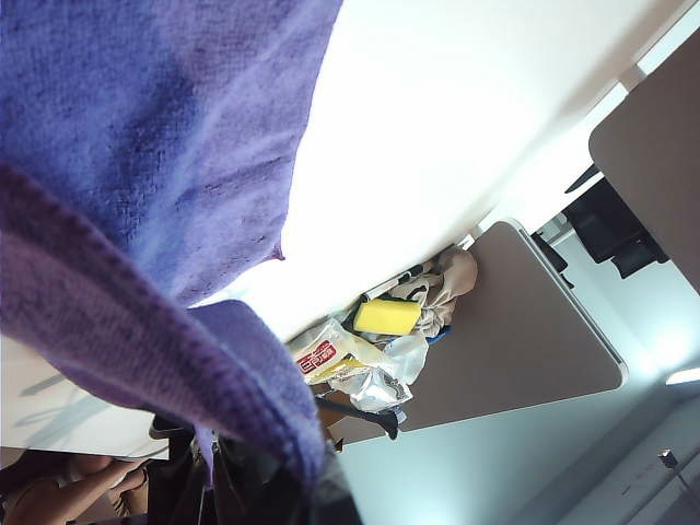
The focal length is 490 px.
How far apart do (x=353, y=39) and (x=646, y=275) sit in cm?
603.8

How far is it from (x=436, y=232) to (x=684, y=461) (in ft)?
17.048

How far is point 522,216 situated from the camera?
114.9 centimetres

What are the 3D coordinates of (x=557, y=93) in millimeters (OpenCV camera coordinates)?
(182, -157, 460)

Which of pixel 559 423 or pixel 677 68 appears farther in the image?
pixel 559 423

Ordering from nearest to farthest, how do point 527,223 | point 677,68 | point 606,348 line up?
point 677,68 < point 606,348 < point 527,223

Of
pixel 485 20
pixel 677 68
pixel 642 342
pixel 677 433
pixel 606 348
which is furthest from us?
pixel 642 342

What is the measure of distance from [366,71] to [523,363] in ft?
2.633

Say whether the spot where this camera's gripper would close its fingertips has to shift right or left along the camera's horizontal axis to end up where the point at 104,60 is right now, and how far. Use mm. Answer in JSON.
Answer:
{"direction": "left", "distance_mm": 64}

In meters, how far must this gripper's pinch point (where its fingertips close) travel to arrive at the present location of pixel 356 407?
0.900

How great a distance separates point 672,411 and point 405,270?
583.4 centimetres

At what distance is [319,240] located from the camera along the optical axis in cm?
43.7

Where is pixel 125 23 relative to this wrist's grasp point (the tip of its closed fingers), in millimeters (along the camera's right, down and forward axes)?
(-54, -103, 40)

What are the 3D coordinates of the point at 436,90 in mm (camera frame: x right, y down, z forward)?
(47, -106, 305)

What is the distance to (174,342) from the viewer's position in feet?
0.514

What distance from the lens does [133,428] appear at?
2.238 feet

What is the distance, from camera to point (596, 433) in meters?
5.491

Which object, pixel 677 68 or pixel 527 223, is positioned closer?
pixel 677 68

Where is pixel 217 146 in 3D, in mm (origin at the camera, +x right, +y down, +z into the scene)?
(-62, -51, 217)

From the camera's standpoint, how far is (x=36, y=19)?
0.401ft

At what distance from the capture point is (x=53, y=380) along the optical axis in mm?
360

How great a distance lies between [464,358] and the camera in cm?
109.6

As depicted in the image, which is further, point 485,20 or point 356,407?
point 356,407

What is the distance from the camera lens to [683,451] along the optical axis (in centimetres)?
473.9

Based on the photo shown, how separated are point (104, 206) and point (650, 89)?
0.539m

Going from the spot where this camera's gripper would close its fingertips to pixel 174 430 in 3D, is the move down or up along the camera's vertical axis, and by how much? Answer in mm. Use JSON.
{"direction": "down", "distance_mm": 92}

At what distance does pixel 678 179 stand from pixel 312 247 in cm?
39.9
